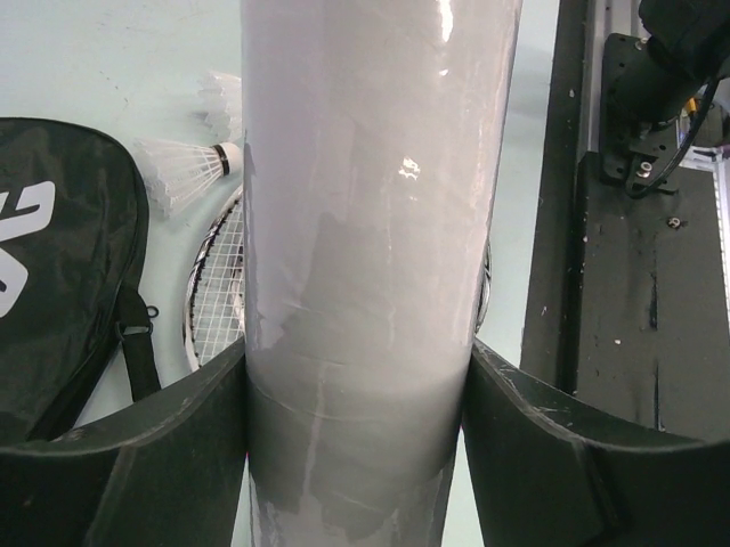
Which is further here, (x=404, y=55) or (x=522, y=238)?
(x=522, y=238)

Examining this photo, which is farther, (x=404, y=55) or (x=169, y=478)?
(x=404, y=55)

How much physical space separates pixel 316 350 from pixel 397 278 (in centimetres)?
2.4

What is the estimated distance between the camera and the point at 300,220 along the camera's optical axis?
94 mm

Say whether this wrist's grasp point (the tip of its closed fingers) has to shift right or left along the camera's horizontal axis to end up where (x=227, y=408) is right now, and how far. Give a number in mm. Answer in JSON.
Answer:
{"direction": "left", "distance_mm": 25}

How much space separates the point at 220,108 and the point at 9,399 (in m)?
0.286

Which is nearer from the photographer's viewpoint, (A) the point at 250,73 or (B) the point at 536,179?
(A) the point at 250,73

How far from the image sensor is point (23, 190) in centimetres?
35.3

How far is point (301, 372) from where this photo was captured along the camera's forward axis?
10.0 centimetres

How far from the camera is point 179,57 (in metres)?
0.438

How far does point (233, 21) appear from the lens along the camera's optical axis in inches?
18.26

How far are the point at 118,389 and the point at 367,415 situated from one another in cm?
27.4

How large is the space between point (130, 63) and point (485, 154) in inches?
18.06

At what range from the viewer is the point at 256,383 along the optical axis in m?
0.105

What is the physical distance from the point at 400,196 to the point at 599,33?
0.534m

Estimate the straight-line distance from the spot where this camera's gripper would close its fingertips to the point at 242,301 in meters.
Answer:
0.211

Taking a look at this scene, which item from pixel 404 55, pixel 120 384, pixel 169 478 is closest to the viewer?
pixel 169 478

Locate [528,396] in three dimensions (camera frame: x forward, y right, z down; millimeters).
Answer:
(85, 31, 23)

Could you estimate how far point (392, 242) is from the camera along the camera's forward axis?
0.092m

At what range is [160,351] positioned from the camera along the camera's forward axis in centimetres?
32.2

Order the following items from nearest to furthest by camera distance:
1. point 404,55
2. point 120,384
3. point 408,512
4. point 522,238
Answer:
1. point 404,55
2. point 408,512
3. point 120,384
4. point 522,238

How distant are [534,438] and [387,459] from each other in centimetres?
4.6

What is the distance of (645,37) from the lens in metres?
0.490

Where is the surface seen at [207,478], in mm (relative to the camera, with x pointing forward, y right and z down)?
(75, -27, 34)

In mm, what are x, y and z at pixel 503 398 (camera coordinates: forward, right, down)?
(86, 26, 24)

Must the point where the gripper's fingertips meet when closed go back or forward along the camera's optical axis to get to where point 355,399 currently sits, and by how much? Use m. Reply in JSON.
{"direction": "back", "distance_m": 0.050}

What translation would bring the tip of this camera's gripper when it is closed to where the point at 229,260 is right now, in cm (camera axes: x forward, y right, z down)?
(20.3, -10.8, -3.1)
